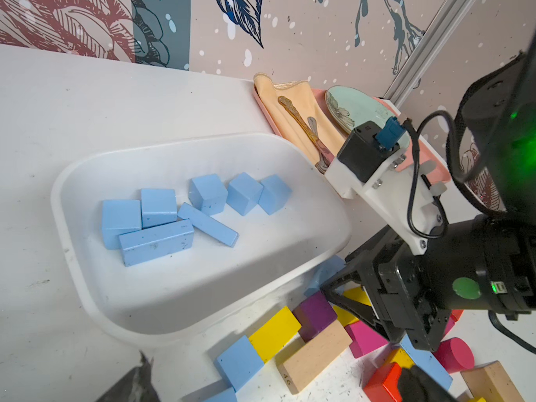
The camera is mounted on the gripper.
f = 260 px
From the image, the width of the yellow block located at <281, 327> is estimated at 2.5cm.
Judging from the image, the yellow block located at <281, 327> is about 4.7cm long.
